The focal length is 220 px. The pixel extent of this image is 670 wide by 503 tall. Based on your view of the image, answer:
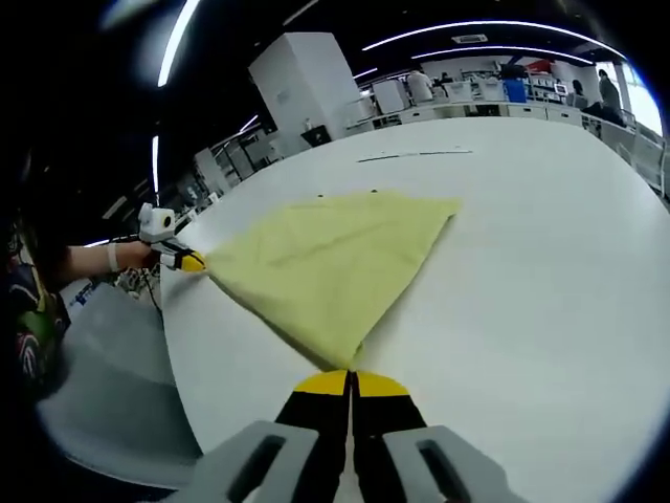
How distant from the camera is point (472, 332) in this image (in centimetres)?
11.3

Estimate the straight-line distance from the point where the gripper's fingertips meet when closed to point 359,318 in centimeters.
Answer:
2.5

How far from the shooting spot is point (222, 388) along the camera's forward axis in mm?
143

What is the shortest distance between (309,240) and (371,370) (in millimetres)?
167

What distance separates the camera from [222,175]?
193.09 inches

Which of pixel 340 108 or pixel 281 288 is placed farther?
pixel 340 108

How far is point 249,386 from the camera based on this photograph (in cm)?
13.8

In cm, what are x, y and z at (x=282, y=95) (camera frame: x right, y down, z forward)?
(-92.3, -240.9, 234.6)

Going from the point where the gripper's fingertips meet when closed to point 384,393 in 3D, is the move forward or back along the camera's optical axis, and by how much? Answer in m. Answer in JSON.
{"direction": "back", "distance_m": 0.044}

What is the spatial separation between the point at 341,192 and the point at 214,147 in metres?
6.296

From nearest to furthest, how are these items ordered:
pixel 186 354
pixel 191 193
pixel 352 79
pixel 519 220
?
pixel 519 220 → pixel 186 354 → pixel 352 79 → pixel 191 193

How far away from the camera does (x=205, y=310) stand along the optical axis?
0.247 meters

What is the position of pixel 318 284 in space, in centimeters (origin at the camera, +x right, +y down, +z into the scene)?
(-2.4, 1.6, 18.4)

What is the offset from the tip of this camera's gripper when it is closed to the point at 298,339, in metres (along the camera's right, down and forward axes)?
(-0.047, -0.001, 0.028)

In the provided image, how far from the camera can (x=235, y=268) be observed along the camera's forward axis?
0.287 meters

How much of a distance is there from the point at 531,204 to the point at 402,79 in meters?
5.423

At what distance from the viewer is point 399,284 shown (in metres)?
0.154

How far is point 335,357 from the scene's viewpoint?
5.00 inches

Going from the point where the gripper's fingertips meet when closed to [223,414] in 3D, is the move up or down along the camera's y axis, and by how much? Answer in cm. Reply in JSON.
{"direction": "down", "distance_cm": 6.0}

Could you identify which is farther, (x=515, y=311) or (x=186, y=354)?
(x=186, y=354)

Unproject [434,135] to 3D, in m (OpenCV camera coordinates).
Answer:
(0.257, -0.380, 0.529)

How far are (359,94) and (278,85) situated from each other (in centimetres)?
121.3

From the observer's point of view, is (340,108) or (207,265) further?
(340,108)

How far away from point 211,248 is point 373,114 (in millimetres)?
2559

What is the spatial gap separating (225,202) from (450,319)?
117.9 cm

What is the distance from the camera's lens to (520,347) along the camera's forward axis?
0.296ft

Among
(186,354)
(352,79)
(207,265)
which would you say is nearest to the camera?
(186,354)
